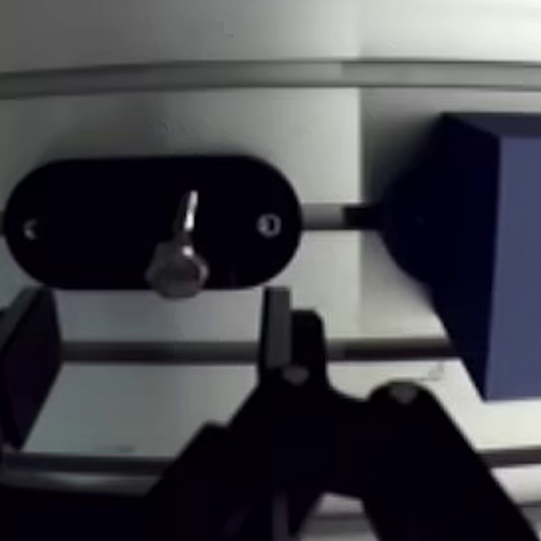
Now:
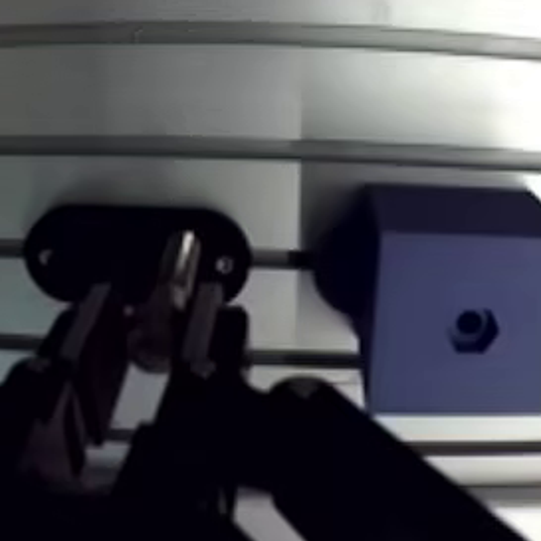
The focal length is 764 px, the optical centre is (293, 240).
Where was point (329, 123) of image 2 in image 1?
[392, 39]
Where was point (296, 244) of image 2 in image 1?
[357, 197]
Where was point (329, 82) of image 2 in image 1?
out of view
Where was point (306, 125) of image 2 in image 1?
[363, 41]
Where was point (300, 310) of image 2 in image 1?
[364, 285]
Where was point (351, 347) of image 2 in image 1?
[434, 331]
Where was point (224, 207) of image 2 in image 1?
[264, 151]
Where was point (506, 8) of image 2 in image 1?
out of view
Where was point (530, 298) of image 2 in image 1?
out of view
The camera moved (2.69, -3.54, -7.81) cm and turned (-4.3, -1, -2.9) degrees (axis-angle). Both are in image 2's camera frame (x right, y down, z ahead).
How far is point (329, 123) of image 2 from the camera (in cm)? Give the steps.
In image 1: (392, 39)
Lens distortion: too large to triangulate
Depth by eye ≈ 32.2 cm
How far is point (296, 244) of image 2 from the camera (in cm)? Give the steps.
In image 1: (357, 197)
Lens distortion: small
Without the rotation = (357, 197) rotated by (4.3, 1, 2.9) degrees = (375, 143)
Shift in y = 143 - 244 = -101 px
Pixels from centre = 143 - 240 = -97 px
Depth = (focal length · move down - pixels from centre · move ahead) / shift = (764 · (-3.54) - (-97) · (-7.81)) / (-101) = (-2704.56 - 757.57) / (-101) = -3462.13 / (-101) = 34.3 cm
